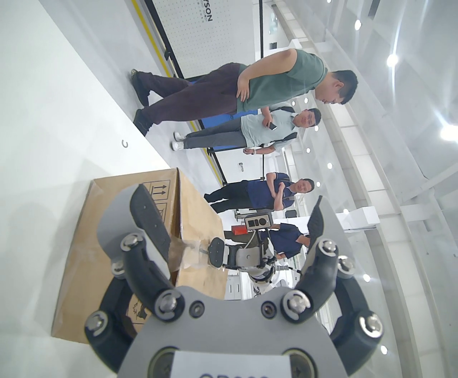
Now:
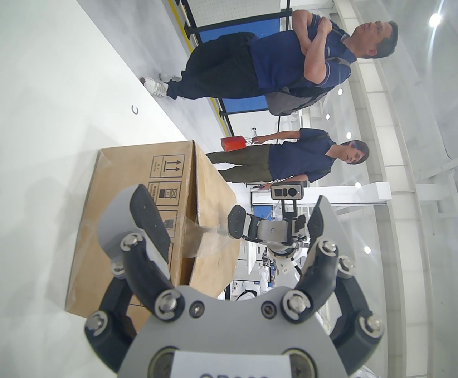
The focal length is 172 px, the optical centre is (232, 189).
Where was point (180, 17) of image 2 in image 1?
[169, 70]
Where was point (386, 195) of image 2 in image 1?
[374, 219]
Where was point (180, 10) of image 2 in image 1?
[169, 65]
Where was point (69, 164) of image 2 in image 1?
[65, 192]
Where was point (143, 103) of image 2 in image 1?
[135, 141]
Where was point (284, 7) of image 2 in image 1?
[259, 62]
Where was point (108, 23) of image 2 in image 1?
[105, 77]
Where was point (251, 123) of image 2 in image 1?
[237, 158]
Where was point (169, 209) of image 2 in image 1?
hidden
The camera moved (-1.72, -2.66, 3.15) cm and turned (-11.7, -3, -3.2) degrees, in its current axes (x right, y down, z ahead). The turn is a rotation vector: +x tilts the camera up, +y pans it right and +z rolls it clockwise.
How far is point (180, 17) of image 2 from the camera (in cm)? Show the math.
Same point in image 1: (169, 70)
Lens distortion: too large to triangulate
Depth by eye ~ 168.8 cm
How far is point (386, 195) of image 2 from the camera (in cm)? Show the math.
Same point in image 1: (374, 219)
Lens distortion: too large to triangulate
Depth by eye ~ 331.0 cm
